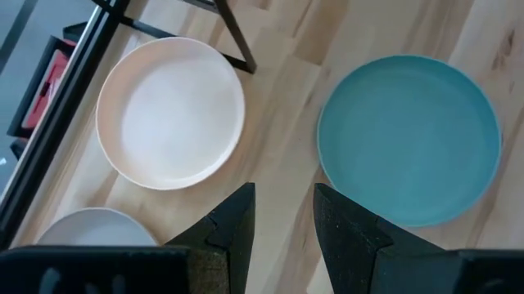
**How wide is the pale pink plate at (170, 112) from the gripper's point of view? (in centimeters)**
Around 19cm.

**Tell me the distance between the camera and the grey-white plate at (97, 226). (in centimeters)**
Around 33cm.

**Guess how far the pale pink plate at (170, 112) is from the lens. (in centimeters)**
Around 34cm.

